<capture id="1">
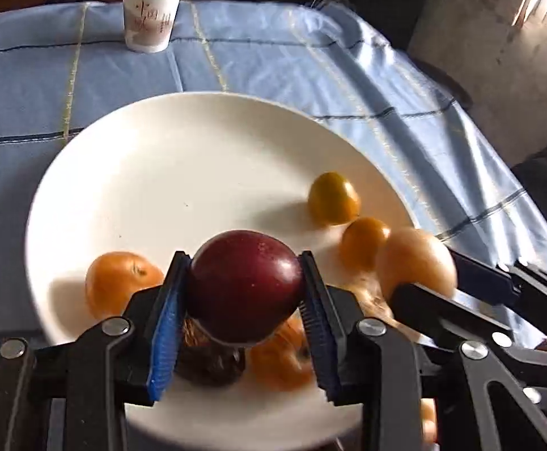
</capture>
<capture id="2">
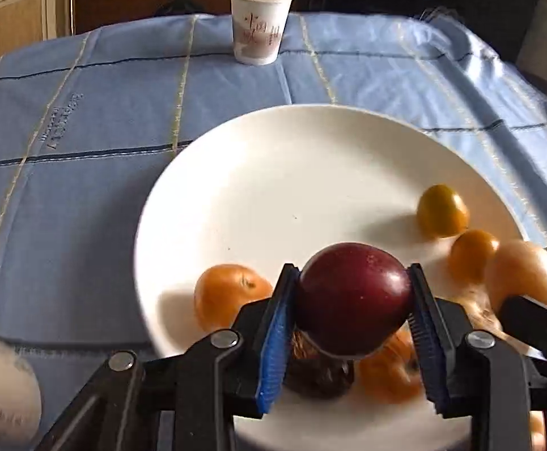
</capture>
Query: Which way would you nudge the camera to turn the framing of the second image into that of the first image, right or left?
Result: Right
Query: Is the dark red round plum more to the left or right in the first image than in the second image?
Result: Left
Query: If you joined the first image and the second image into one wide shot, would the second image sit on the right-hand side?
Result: No
